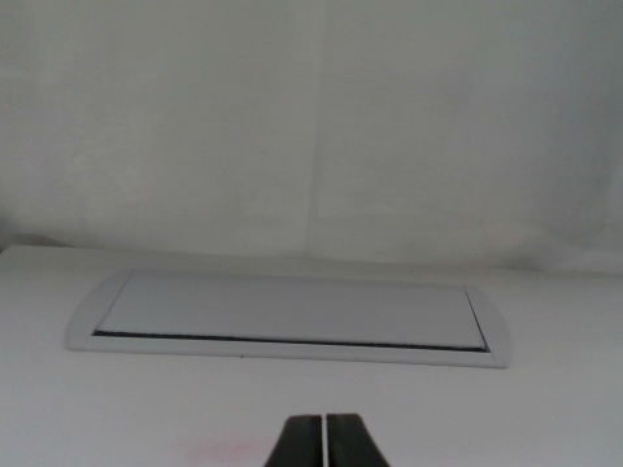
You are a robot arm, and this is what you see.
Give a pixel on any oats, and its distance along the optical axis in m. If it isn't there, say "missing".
missing
which of the white panel seen at (x=290, y=318) and the surface at (x=547, y=405) does the camera see from farther away
If it isn't there, say "missing".
the white panel seen at (x=290, y=318)
